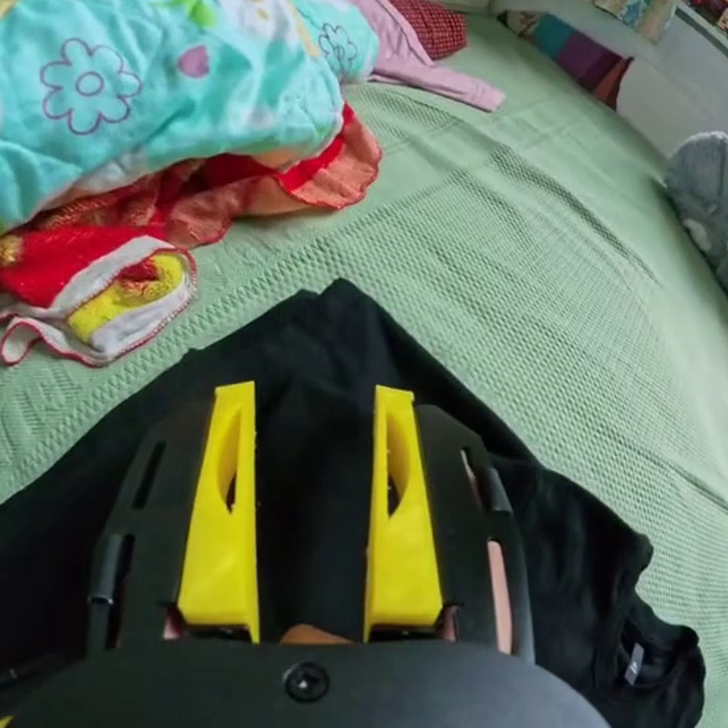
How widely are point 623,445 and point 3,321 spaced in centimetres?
57.3

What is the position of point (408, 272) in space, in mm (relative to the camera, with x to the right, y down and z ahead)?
(42, -86, 341)

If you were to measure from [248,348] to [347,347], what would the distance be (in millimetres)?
61

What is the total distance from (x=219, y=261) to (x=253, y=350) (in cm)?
12.8

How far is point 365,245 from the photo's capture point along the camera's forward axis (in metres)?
0.342

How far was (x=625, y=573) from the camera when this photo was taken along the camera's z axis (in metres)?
0.211

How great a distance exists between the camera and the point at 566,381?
327 mm

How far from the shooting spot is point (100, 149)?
18.2 centimetres

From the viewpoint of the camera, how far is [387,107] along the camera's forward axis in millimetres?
474

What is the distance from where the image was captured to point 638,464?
308 millimetres

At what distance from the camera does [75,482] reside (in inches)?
5.46

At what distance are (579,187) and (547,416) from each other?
1.427 feet

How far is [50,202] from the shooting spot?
0.187 meters

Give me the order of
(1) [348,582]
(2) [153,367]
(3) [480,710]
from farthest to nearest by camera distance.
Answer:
(2) [153,367] → (1) [348,582] → (3) [480,710]

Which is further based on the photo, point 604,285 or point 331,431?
point 604,285

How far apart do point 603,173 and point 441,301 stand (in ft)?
1.858

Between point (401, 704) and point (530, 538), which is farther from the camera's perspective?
point (530, 538)

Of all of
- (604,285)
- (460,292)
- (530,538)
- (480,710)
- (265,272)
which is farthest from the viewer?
(604,285)

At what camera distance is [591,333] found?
0.370 meters

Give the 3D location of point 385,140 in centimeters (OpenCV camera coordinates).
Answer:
(3.4, -29.1, 43.7)

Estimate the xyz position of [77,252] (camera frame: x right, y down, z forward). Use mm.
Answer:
(-214, -91, 220)

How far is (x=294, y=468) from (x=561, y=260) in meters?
0.403
